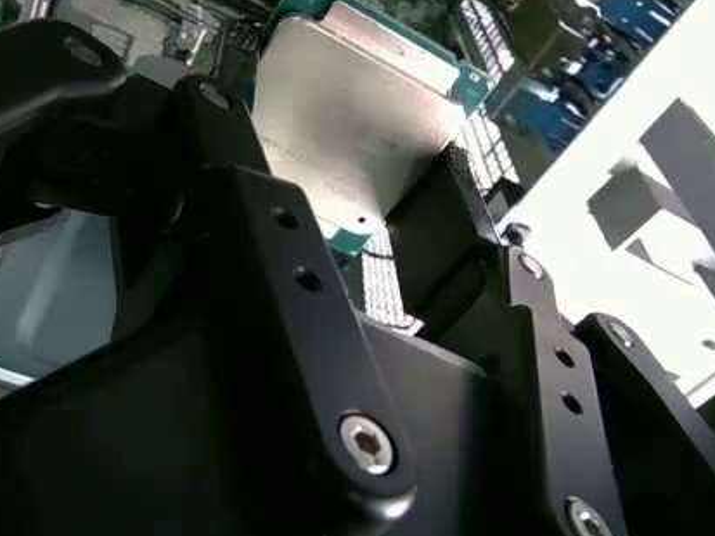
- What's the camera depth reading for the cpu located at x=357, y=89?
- about 5.5in
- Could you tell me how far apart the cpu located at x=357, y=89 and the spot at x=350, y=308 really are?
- about 2.8in
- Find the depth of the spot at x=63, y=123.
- about 3.8in
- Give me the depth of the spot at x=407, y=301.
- about 5.8in
